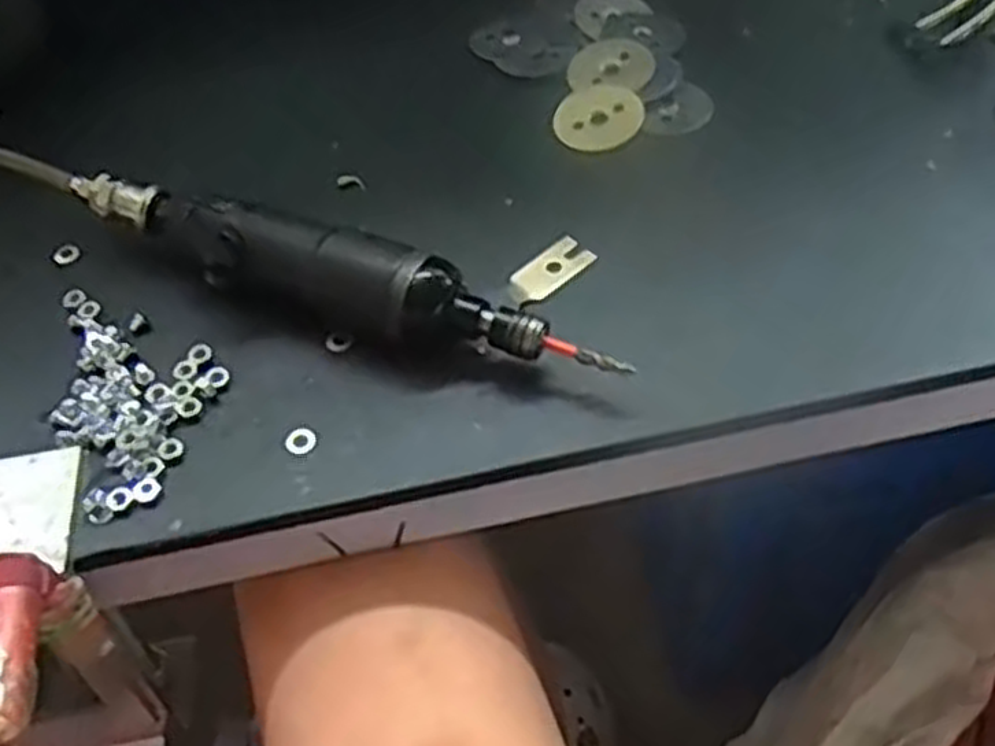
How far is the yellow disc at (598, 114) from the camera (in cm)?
50.8
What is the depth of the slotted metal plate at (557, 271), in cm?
45.0
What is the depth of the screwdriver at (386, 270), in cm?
42.8
